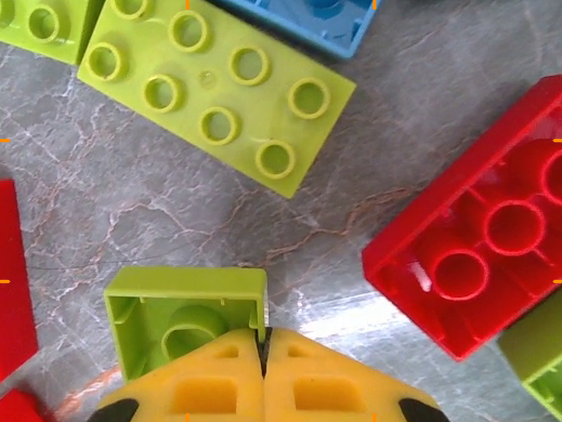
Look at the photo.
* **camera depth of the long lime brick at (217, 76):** 0.100 meters
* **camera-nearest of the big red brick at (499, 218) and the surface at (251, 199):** The big red brick at (499, 218)
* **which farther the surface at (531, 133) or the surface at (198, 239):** The surface at (198, 239)
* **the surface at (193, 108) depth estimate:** 0.103 meters
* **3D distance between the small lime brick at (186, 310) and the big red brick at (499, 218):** 0.077 meters
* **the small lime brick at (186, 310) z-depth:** 0.095 meters
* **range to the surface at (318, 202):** 0.124 meters
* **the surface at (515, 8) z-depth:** 0.105 meters
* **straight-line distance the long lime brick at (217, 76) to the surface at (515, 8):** 0.076 meters
